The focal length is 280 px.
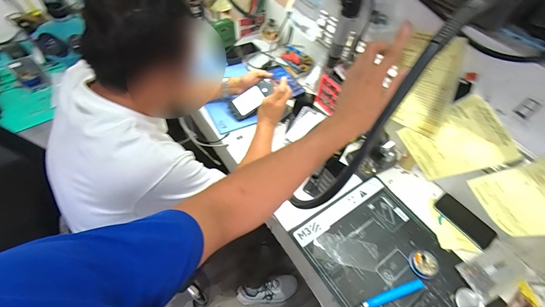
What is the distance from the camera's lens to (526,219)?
0.39 m

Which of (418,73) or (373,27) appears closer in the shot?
(418,73)

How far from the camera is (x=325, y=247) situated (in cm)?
69.6

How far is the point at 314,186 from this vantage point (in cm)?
121.3

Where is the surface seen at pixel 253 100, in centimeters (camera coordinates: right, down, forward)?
(-6.1, -17.4, 90.3)

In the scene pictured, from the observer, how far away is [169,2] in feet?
1.50

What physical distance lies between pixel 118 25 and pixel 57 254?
0.36 meters

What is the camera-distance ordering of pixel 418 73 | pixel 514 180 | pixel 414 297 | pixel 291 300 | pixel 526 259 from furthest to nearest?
pixel 291 300 > pixel 526 259 > pixel 414 297 > pixel 514 180 > pixel 418 73

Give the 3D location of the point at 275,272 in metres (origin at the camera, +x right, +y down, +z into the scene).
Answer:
(0.015, 0.592, 1.375)

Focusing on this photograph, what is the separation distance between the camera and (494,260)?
68.8 cm

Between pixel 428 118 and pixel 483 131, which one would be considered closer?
pixel 483 131

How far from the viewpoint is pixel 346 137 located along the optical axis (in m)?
0.43

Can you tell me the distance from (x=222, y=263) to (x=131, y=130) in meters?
1.03

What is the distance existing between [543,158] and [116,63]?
0.63m

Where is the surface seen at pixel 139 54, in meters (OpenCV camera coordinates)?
(-0.227, -0.169, 0.471)

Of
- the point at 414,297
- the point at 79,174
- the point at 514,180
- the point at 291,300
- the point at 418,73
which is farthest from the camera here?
the point at 291,300

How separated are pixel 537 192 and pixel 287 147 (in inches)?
13.23

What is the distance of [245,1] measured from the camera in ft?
3.74

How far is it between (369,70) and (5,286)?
456mm

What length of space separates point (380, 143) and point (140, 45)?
2.031ft

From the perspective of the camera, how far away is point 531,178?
1.183ft

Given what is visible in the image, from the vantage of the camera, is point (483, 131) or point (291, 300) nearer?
point (483, 131)

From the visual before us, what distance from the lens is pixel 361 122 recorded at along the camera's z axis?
42.7 cm
